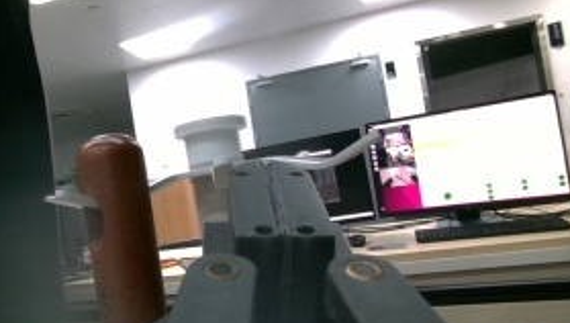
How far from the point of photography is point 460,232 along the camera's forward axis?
1504mm

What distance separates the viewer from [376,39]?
173.93 inches

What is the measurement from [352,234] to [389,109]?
291.0 cm

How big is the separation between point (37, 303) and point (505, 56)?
4.171 meters

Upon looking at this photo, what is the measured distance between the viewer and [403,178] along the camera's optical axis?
5.398ft

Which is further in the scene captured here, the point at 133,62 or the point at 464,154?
the point at 133,62

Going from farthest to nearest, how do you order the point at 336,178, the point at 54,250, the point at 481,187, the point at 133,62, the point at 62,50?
the point at 133,62 → the point at 62,50 → the point at 336,178 → the point at 481,187 → the point at 54,250

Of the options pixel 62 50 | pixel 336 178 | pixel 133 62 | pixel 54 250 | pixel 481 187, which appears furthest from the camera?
pixel 133 62

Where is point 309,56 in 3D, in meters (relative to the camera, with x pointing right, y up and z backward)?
(0.227, 1.047, -4.522)

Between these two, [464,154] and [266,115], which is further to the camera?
[266,115]

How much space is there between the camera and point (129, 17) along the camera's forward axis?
367.7cm

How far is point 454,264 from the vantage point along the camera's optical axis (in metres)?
1.279

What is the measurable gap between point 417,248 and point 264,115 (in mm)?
3316

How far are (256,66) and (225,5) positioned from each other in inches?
35.34

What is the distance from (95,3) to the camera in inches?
131.73

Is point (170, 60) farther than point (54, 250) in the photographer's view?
Yes

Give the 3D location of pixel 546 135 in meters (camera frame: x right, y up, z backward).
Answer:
(0.820, 0.080, -1.528)

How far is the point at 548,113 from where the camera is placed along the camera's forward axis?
60.26 inches

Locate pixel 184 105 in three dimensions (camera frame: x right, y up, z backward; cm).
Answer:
(-108.5, 60.5, -470.8)

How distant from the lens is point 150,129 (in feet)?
15.695

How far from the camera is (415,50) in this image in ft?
14.317

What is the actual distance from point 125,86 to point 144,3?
1.664 metres

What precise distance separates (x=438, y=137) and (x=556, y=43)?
320.0 cm
